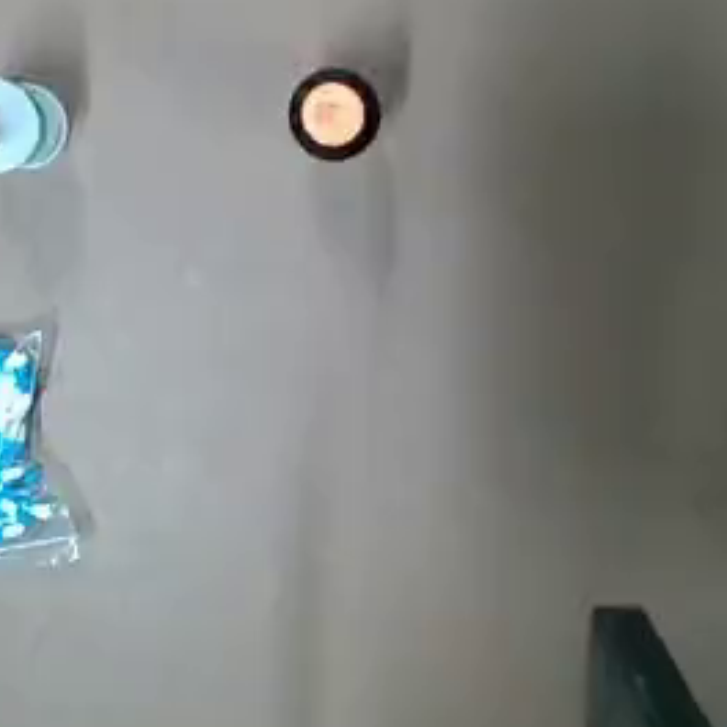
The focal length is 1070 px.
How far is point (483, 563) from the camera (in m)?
0.62
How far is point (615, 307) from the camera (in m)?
0.60
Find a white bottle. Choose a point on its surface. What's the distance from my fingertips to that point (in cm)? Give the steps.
Where the fingertips would meet: pixel (281, 623), depth ≈ 15.6 cm
White bottle: pixel (6, 125), depth ≈ 51.2 cm
Forward = object depth − fingertip depth = 51.2 − 15.6 = 35.6 cm
Right of the fingertips ≈ -15.1 cm
Down from the fingertips ≈ -12.3 cm
Total distance = √(forward² + right² + down²) = √(35.6² + (-15.1)² + (-12.3)²) = 40.6 cm
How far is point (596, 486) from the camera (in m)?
0.61
